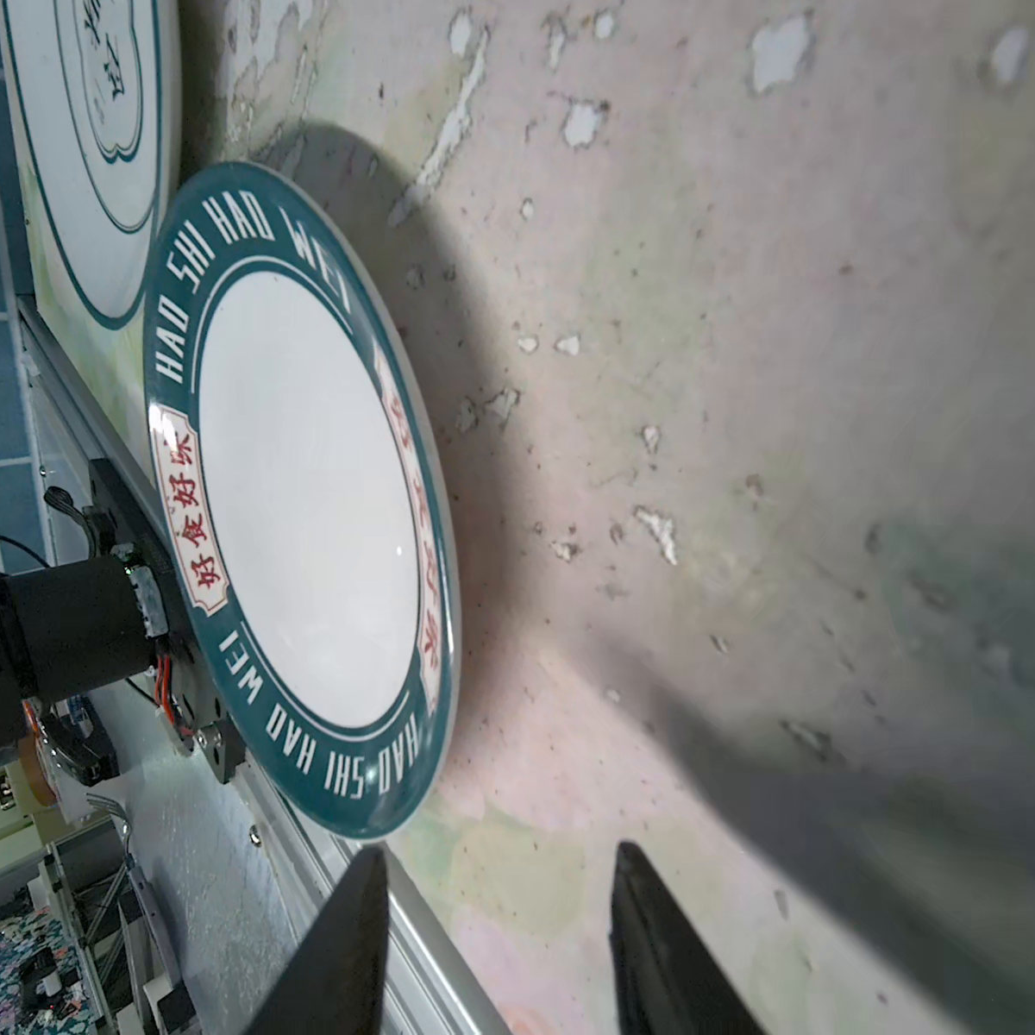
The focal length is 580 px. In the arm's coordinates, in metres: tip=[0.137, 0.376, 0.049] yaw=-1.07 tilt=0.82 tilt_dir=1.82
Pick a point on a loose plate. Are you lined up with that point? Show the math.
Loose plate: at (309, 501)
Where the gripper would land if lowered vertically: (609, 762)
Offset right in the picture ≈ -0.108 m
Offset up in the picture ≈ 0.033 m
Picture right, in the arm's axes = (cos(yaw), sin(yaw)) = (cos(-1.07), sin(-1.07)) = (0.480, -0.877)
Picture up, in the arm's axes = (-sin(yaw), cos(yaw)) = (0.877, 0.480)
Move = offset right × picture right + offset up × picture up = -0.108 × (0.480, -0.877) + 0.033 × (0.877, 0.480) = (-0.023, 0.111) m
Goal = tip + move = (0.137, 0.376) + (-0.023, 0.111) = (0.114, 0.487) m
Length of the move = √((-0.023)² + 0.111²) = 0.113 m
Lined up (within 0.02 m)? 0.113 ≥ 0.02, so no
